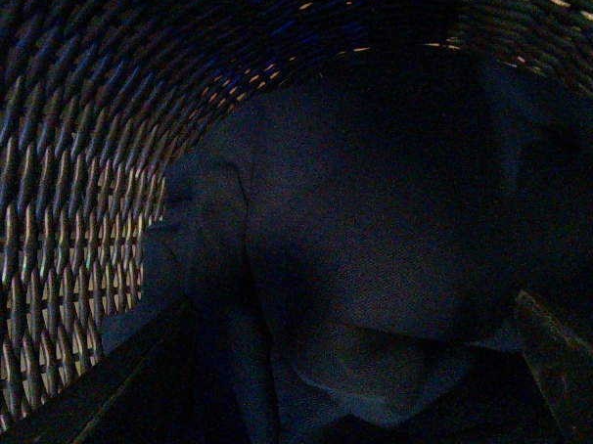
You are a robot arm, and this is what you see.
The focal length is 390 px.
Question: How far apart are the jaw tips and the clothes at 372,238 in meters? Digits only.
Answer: 0.034

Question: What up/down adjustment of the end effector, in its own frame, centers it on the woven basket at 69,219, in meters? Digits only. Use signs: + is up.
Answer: -0.033

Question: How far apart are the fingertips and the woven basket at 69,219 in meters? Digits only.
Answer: 0.168

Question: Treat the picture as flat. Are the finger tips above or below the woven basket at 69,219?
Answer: below

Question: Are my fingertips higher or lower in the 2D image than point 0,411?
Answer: higher

